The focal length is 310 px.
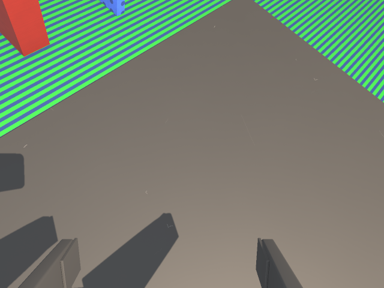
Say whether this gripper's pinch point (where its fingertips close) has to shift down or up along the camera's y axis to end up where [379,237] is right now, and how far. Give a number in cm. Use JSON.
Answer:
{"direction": "down", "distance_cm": 2.9}

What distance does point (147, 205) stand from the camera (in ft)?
0.770

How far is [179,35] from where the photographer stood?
326mm

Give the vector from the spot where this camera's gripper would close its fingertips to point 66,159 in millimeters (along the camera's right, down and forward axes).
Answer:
(-87, -40, 95)

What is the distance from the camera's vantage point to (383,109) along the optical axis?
0.340 meters

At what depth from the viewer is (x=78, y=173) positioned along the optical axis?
0.235 metres

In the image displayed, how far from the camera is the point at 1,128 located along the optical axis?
110.6 centimetres

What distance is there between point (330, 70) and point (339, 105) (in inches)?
1.91

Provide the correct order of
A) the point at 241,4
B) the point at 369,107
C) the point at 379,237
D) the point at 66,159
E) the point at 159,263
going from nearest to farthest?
the point at 159,263
the point at 66,159
the point at 379,237
the point at 369,107
the point at 241,4

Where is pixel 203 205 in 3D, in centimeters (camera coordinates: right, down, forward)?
(0.9, 4.9, 24.4)

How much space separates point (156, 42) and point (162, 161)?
1.311 metres

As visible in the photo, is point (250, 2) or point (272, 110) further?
point (250, 2)

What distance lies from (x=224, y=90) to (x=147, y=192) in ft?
0.430

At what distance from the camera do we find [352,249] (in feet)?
0.832

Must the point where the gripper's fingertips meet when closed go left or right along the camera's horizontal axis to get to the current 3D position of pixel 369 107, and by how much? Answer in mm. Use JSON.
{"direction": "right", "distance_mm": 207}

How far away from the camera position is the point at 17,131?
24.0cm

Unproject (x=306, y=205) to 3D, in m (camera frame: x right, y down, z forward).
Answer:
(0.099, 0.053, 0.264)

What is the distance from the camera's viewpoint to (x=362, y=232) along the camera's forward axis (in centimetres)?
26.3

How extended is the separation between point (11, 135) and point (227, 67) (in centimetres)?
20.9

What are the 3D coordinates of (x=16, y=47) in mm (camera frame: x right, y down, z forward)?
(-724, -397, 1259)

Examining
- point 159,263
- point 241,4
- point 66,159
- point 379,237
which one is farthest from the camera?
point 241,4

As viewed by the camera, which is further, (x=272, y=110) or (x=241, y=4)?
(x=241, y=4)

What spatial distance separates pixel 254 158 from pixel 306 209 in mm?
61

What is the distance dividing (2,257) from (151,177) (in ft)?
0.367

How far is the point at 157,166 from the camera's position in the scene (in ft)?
0.825

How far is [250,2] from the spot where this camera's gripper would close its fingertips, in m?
0.335
